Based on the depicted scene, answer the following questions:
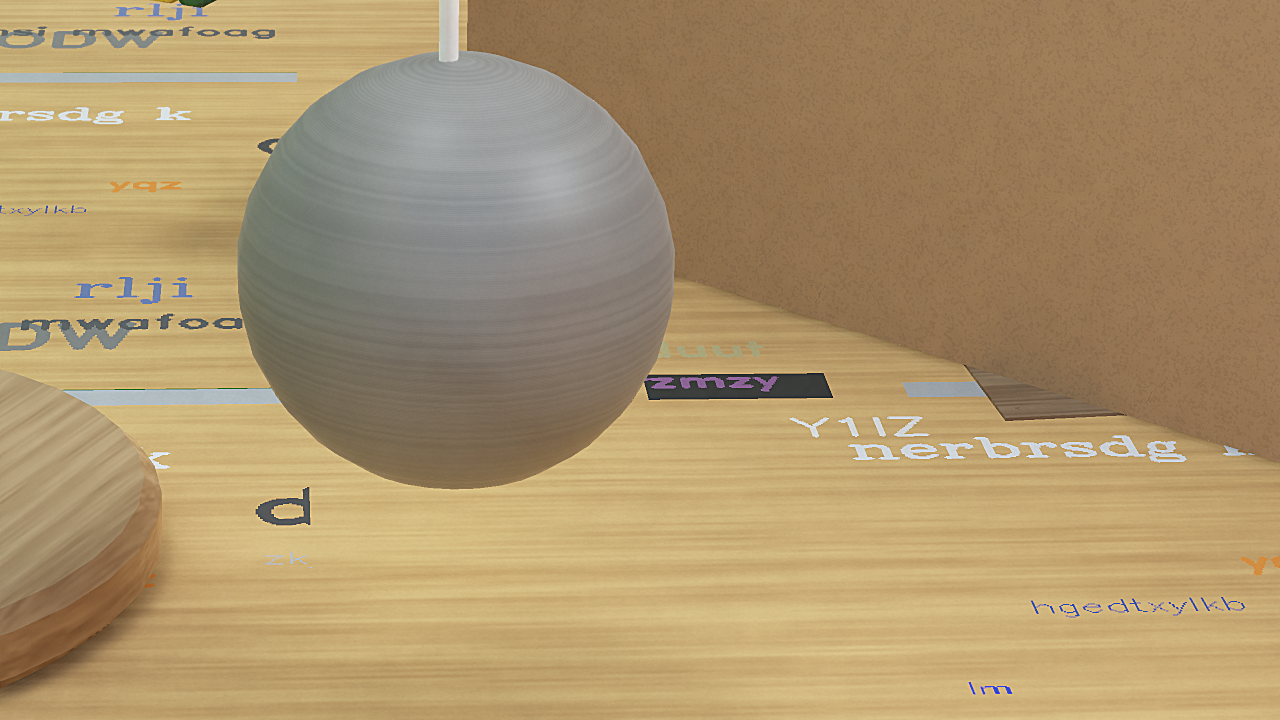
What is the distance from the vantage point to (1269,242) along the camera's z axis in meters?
0.647

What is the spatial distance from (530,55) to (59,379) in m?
0.136

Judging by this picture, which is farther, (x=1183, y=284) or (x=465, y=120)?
(x=1183, y=284)

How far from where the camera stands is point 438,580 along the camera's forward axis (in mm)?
601

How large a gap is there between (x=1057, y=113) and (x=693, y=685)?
0.528ft

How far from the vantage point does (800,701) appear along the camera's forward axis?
22.16 inches

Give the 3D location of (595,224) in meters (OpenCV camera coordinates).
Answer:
(-0.006, -0.020, 0.503)

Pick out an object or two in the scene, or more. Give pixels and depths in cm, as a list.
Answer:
- ball (455, 270): 49.4 cm

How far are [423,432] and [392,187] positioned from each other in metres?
0.037

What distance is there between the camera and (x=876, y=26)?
691 millimetres

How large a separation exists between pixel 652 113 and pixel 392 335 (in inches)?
9.70

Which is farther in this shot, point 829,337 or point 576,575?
point 829,337

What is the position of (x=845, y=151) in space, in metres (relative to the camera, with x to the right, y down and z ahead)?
(0.042, -0.043, 0.705)

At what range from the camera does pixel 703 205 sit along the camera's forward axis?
0.733 m

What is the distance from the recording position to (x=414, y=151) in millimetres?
499

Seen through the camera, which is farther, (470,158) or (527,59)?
(527,59)

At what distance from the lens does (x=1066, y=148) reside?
67.0 centimetres

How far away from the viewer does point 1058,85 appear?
26.28 inches
